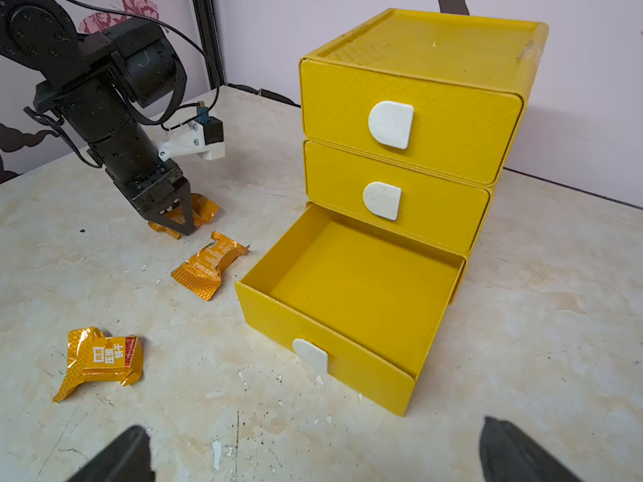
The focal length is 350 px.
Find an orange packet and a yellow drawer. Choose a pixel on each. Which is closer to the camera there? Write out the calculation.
Orange packet: at (102, 358), depth ≈ 33.3 cm
Yellow drawer: at (349, 288), depth ≈ 41.6 cm
Comparison: 33.3 < 41.6
Answer: orange packet
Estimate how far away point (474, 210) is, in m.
0.310
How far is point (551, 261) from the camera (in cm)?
44.1
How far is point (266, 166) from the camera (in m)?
0.611
